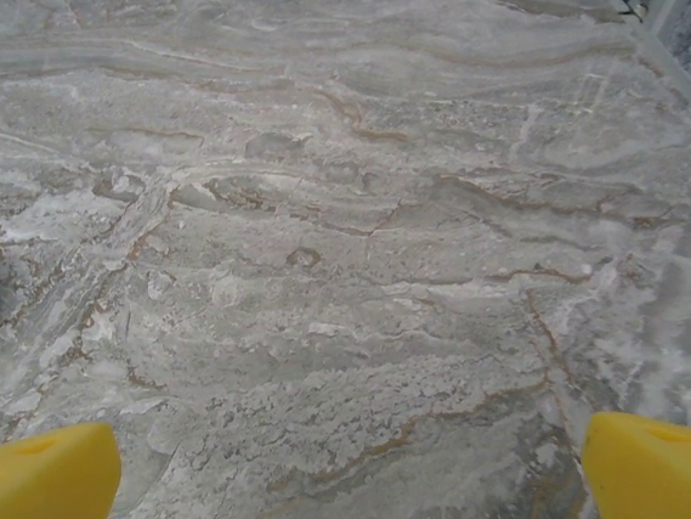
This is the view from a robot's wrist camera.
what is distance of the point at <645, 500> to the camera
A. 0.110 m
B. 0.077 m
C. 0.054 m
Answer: B
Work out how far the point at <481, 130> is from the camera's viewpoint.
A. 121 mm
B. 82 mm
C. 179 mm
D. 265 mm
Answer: D
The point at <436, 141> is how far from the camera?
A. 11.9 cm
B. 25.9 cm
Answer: B
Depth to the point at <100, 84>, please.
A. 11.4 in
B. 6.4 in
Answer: A
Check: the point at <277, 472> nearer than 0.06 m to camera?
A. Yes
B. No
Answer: B
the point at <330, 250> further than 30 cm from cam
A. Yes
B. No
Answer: B
